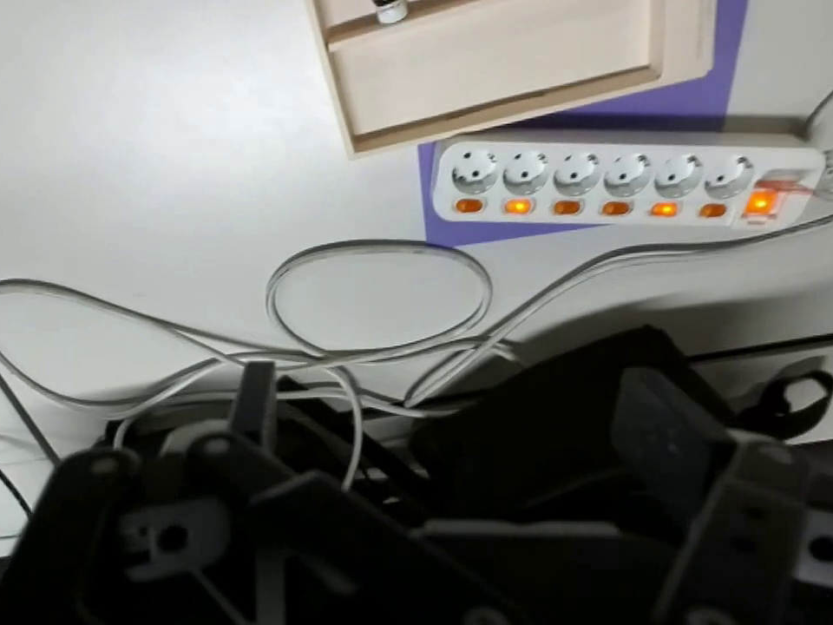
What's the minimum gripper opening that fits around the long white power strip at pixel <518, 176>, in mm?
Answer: 79 millimetres
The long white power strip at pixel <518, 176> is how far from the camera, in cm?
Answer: 54.1 centimetres
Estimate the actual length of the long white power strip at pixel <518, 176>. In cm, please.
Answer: 32.0 centimetres
